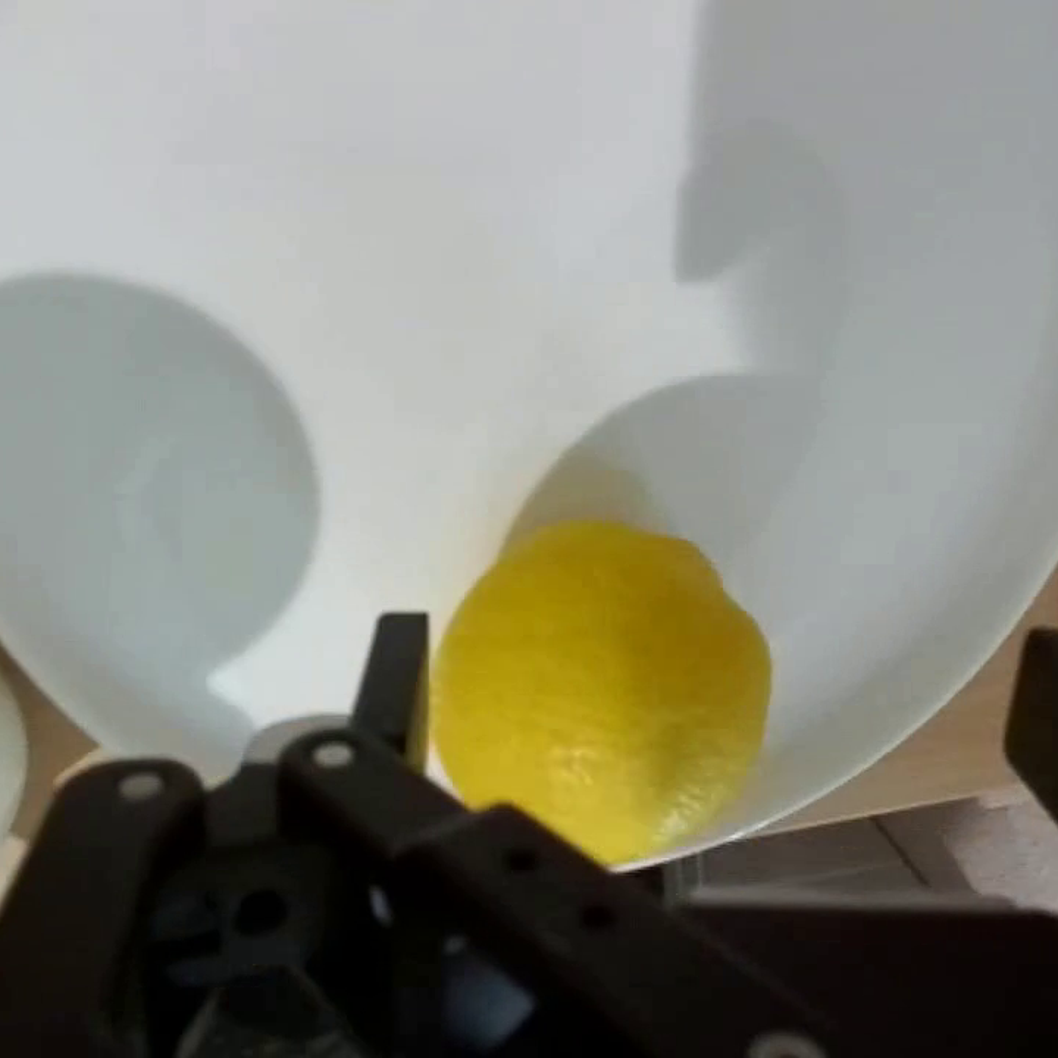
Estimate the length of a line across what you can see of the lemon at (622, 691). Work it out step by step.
Real size ≈ 6.5 cm
Edge pixels: (452, 618), (757, 750)
Size in the image = √((757 − 452)² + (750 − 618)²) = 332 px
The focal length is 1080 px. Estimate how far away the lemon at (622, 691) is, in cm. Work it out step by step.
Depth = focal length × real size ÷ size in the image = 1080 × 6.5 ÷ 332 = 21.1 cm
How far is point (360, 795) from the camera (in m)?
0.108
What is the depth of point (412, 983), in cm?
9.6
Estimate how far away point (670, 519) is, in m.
0.254
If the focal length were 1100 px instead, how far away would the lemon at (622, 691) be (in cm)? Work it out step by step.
Depth = focal length × real size ÷ size in the image = 1100 × 6.5 ÷ 332 = 21.5 cm
